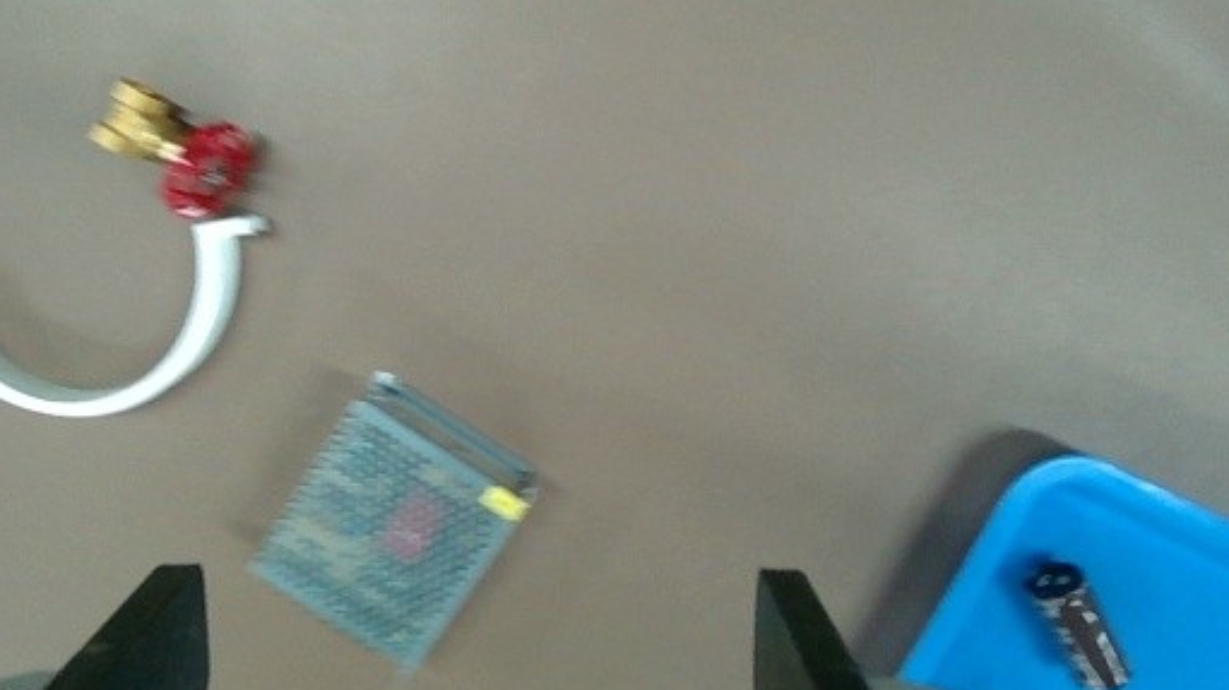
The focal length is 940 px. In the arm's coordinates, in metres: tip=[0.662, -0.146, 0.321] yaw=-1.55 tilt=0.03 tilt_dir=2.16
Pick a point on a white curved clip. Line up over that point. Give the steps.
White curved clip: at (75, 400)
Going straight down, the gripper lands at: (535, 322)
Gap right in the picture ≈ -0.243 m
Gap up in the picture ≈ -0.036 m
Picture right, in the arm's axes = (cos(yaw), sin(yaw)) = (cos(-1.55), sin(-1.55)) = (0.021, -1.000)
Picture up, in the arm's axes = (-sin(yaw), cos(yaw)) = (1.000, 0.021)
Move = gap right × picture right + gap up × picture up = -0.243 × (0.021, -1.000) + (-0.036) × (1.000, 0.021) = (-0.041, 0.242) m
New position = tip + move = (0.662, -0.146) + (-0.041, 0.242) = (0.621, 0.096) m
Distance to move = √((-0.041)² + 0.242²) = 0.245 m
Lined up before moving (within 0.02 m)? 0.245 ≥ 0.02, so no
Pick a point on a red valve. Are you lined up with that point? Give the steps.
Red valve: at (193, 155)
Going straight down, the gripper lands at: (535, 322)
Gap right in the picture ≈ -0.159 m
Gap up in the picture ≈ 0.090 m
Picture right, in the arm's axes = (cos(yaw), sin(yaw)) = (cos(-1.55), sin(-1.55)) = (0.021, -1.000)
Picture up, in the arm's axes = (-sin(yaw), cos(yaw)) = (1.000, 0.021)
Move = gap right × picture right + gap up × picture up = -0.159 × (0.021, -1.000) + 0.090 × (1.000, 0.021) = (0.087, 0.161) m
New position = tip + move = (0.662, -0.146) + (0.087, 0.161) = (0.749, 0.015) m
Distance to move = √(0.087² + 0.161²) = 0.183 m
Lined up (within 0.02 m)? 0.183 ≥ 0.02, so no
